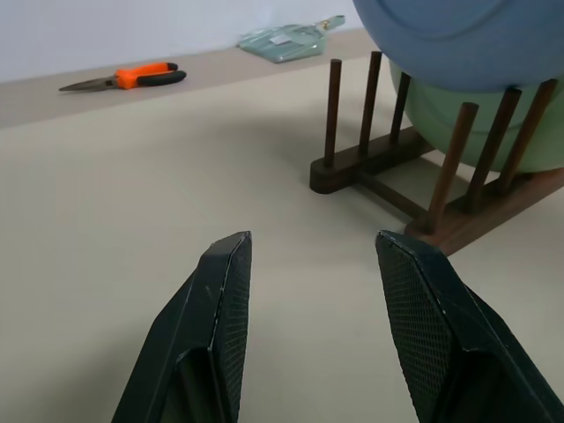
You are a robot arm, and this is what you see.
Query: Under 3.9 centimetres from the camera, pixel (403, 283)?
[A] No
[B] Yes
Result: [A] No
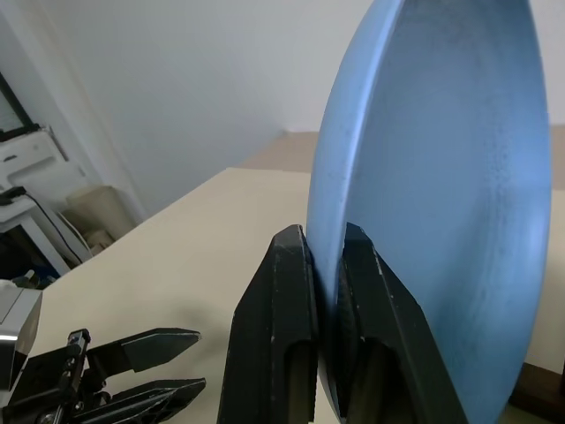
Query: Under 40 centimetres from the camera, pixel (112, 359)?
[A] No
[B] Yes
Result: [B] Yes
